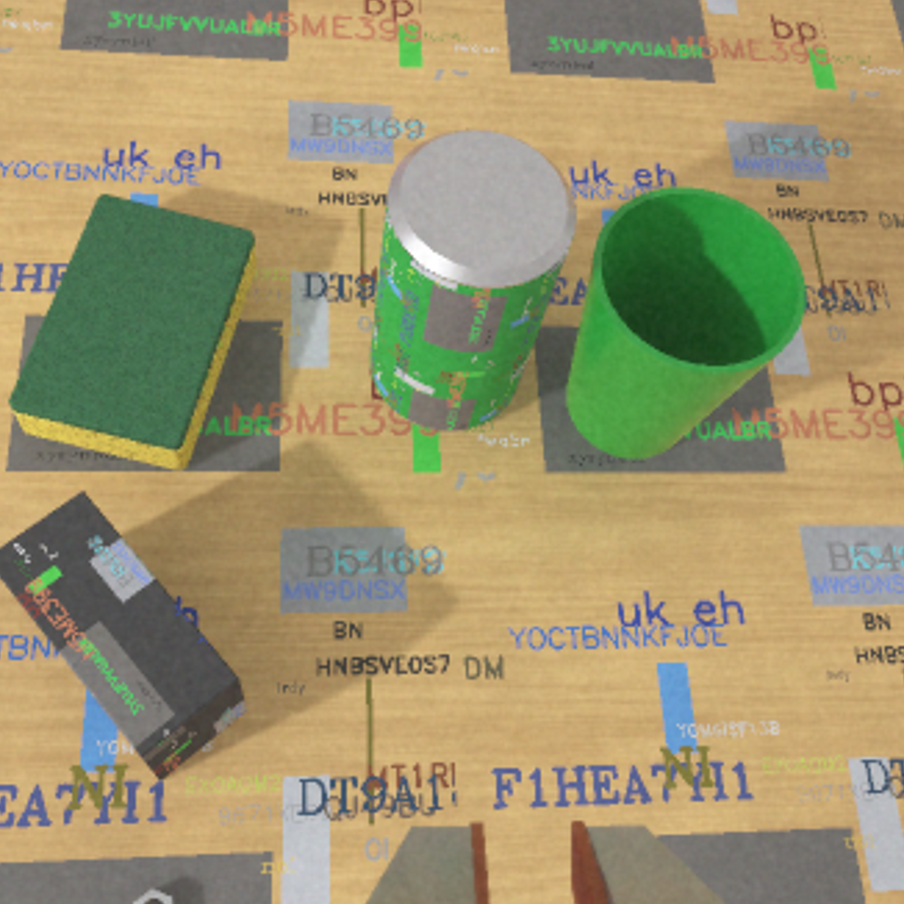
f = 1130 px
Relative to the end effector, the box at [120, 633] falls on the left.
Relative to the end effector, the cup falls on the right.
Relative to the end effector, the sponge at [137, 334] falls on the left.
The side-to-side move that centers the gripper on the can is 0.3 cm to the left.
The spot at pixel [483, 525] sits 32.9 cm from the gripper's fingertips.
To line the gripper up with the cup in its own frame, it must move 8.1 cm up.
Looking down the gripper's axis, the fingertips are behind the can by 24.3 cm.
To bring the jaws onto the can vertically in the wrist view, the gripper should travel 8.7 cm up.
